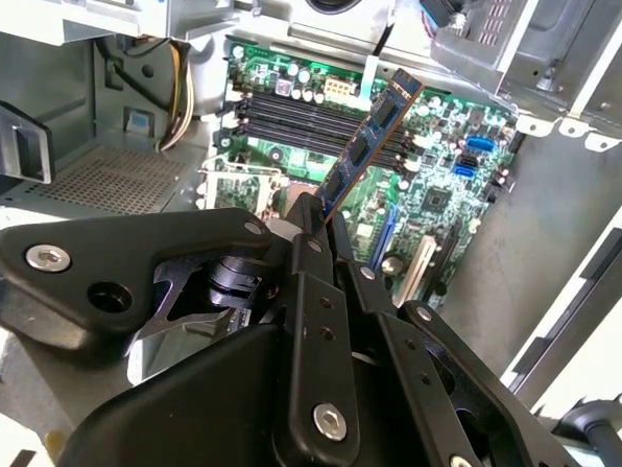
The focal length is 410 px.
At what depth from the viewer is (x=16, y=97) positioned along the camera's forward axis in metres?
0.226

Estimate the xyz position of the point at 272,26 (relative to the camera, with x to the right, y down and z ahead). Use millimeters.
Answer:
(-29, -154, 306)

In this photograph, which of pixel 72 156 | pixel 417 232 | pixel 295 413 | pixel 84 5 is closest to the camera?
pixel 295 413

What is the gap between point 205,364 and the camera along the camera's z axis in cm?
7.1

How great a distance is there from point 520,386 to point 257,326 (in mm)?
239

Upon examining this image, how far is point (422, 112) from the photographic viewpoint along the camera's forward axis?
32.2cm

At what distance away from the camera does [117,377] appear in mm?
67

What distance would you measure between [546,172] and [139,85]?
324mm

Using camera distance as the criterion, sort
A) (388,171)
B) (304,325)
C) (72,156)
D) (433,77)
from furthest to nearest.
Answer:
(388,171) > (433,77) > (72,156) > (304,325)

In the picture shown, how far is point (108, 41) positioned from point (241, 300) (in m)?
0.298

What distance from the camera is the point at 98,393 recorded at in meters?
0.063

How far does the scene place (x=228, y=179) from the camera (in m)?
0.361

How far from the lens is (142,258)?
79 millimetres

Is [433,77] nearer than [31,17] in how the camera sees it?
No

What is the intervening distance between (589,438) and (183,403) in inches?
24.75

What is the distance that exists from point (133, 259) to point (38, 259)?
16mm

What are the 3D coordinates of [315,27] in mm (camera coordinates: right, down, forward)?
(3, -157, 313)

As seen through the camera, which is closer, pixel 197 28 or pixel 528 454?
pixel 528 454

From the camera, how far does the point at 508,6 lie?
198 mm

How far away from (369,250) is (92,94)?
27.7cm

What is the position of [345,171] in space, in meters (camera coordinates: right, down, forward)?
(0.013, -0.023, 0.154)

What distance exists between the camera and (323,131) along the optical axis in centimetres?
33.3
